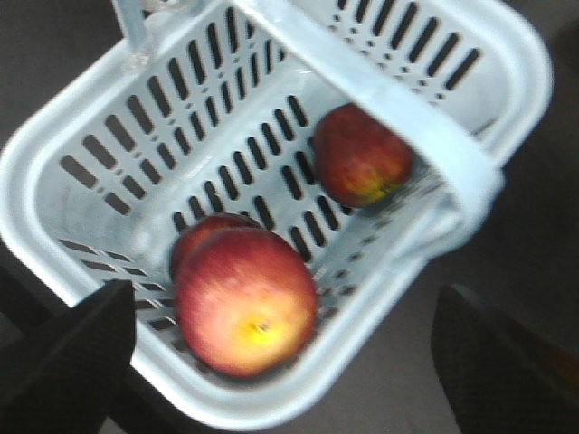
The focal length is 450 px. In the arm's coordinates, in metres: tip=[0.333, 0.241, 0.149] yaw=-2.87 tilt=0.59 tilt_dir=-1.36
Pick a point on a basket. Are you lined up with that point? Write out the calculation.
Basket: pixel (54, 166)
Going straight down, the gripper lands at: (279, 308)
Gap right in the picture: about -0.117 m
Gap up in the picture: about 0.070 m
Picture right, in the arm's axes = (cos(yaw), sin(yaw)) = (cos(-2.87), sin(-2.87)) = (-0.963, -0.268)
Picture up, in the arm's axes = (-sin(yaw), cos(yaw)) = (0.268, -0.963)
Move = gap right * picture right + gap up * picture up = -0.117 * (-0.963, -0.268) + 0.070 * (0.268, -0.963) = (0.131, -0.036) m
Goal = tip + move = (0.333, 0.241) + (0.131, -0.036) = (0.464, 0.205) m
Distance to move = sqrt(0.131^2 + (-0.036)^2) = 0.136 m
Lined up (within 0.02 m)? 0.136 >= 0.02, so no
